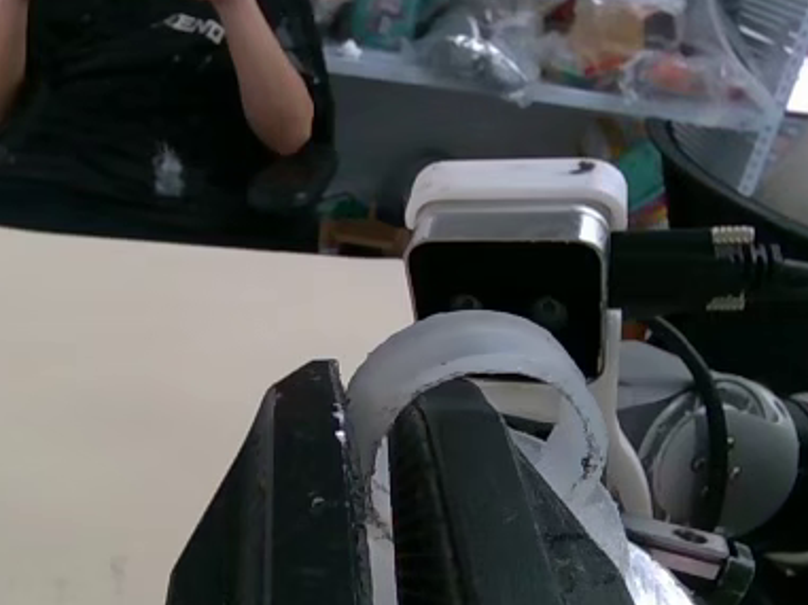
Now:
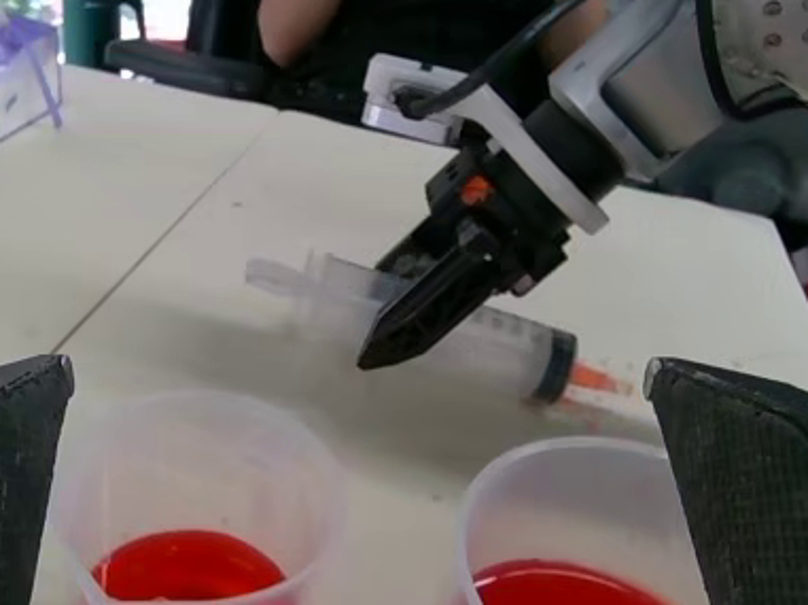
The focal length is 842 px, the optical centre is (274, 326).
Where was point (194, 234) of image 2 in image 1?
out of view
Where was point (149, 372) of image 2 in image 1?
out of view
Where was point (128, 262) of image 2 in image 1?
out of view
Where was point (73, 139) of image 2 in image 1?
out of view
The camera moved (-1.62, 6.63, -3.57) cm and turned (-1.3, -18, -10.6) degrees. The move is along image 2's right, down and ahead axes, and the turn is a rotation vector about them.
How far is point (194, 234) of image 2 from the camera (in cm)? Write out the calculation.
Match in image 1: out of view, so can't triangulate
Depth ≈ 50.3 cm
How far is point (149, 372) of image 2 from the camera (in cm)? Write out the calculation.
Match in image 1: out of view, so can't triangulate
Depth ≈ 38.4 cm
